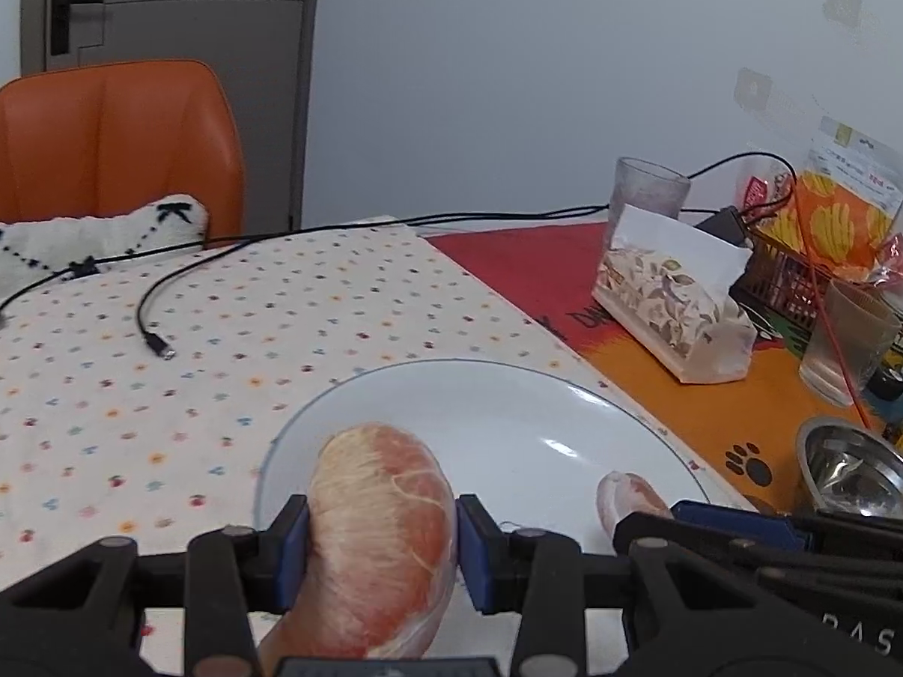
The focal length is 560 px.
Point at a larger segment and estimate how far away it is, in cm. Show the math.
Location: (385, 542)
Endpoints: (309, 544), (453, 587)
Span in pixels = sqrt((453 - 309)^2 + (587 - 544)^2) = 150 px
True span: about 3.6 cm
Distance = focal length * true span / span in pixels = 560 * 3.6 / 150 = 13.4 cm
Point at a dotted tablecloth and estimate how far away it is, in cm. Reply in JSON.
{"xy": [56, 400], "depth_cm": 29.4}
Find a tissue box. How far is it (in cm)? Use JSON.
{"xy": [670, 302], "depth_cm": 38.9}
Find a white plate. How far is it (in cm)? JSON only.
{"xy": [543, 415], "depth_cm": 29.1}
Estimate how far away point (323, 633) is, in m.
0.115
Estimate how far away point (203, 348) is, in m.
0.355
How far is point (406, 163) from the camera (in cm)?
129.0
